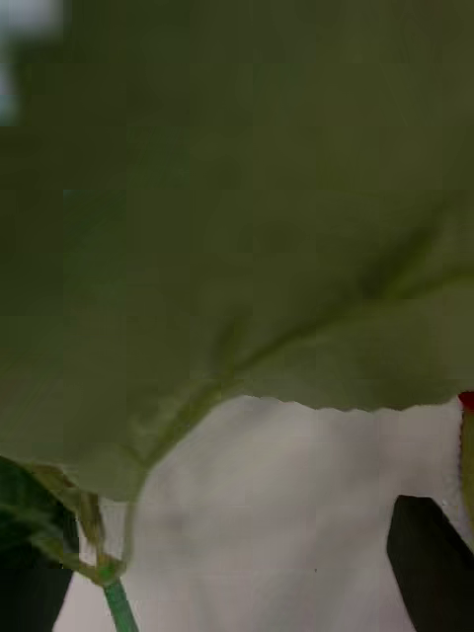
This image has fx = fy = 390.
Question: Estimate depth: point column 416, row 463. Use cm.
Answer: 12.4 centimeters

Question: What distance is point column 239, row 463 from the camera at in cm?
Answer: 12.0 centimeters

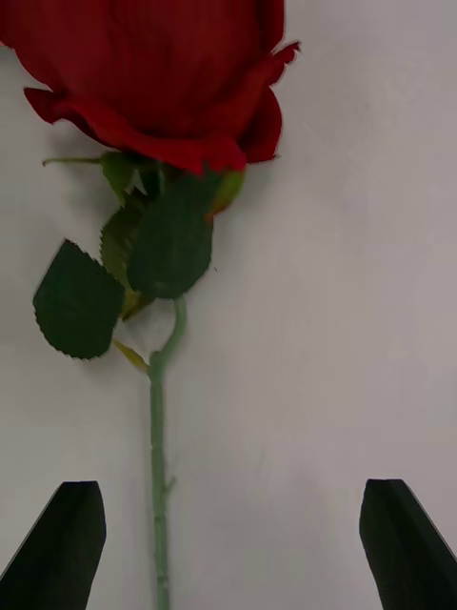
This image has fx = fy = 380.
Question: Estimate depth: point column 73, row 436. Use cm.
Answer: 16.9 centimeters

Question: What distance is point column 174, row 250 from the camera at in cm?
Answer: 12.4 centimeters

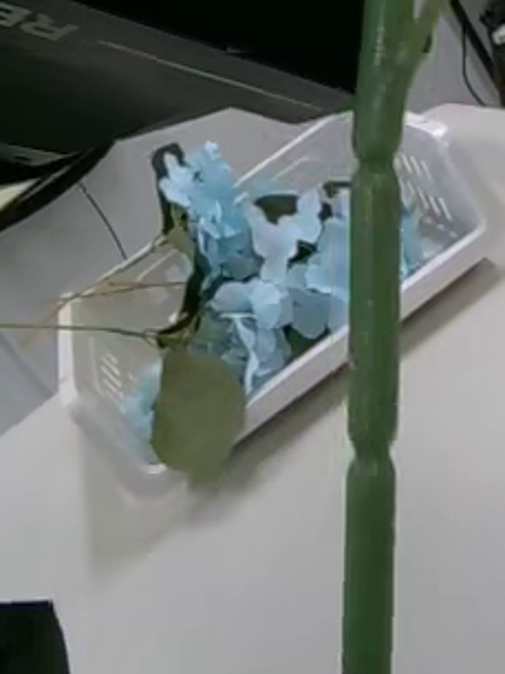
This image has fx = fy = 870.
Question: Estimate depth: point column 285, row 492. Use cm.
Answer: 63.9 centimeters

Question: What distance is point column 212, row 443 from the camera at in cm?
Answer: 66.3 centimeters

